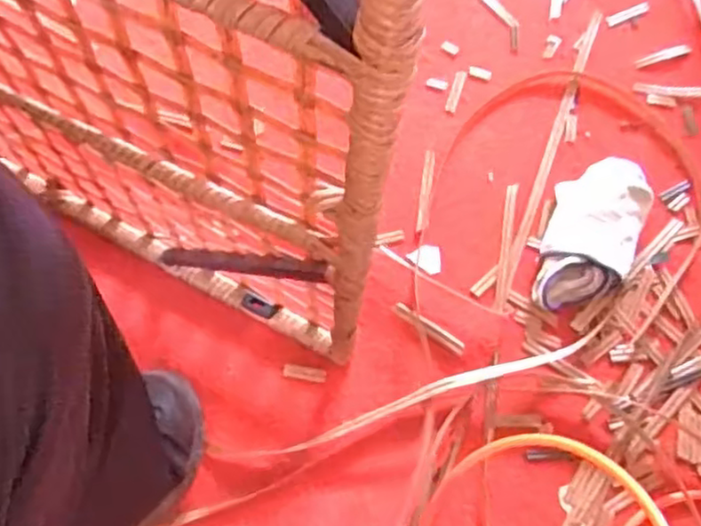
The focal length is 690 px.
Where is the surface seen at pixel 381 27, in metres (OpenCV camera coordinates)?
(0.010, -0.076, 0.222)

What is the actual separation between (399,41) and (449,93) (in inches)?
22.80

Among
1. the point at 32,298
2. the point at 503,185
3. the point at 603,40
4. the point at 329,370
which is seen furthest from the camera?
the point at 603,40

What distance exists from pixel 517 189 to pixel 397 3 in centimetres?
54.5

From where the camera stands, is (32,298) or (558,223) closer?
(32,298)

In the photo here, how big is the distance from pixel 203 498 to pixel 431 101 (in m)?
0.482

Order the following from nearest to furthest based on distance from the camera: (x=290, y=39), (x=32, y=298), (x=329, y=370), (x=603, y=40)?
(x=32, y=298), (x=290, y=39), (x=329, y=370), (x=603, y=40)

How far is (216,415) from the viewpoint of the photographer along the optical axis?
64.0 centimetres

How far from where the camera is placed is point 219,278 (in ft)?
2.196

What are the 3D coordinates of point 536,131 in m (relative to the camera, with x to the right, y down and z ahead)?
(0.208, -0.148, 0.767)

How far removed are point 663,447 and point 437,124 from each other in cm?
40.2

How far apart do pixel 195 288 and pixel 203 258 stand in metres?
0.067

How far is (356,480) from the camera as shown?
61.4 cm

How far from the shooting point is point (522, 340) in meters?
0.672

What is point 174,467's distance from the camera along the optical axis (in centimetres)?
56.3

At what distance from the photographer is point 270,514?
23.72 inches

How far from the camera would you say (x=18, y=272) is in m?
0.218

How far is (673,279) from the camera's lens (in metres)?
0.692

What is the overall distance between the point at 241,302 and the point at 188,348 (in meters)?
0.066

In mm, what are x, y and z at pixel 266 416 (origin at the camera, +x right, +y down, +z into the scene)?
(-78, 142, 643)

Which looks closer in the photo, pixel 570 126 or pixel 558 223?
pixel 558 223

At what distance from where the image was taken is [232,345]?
25.90 inches

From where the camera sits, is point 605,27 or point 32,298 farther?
point 605,27
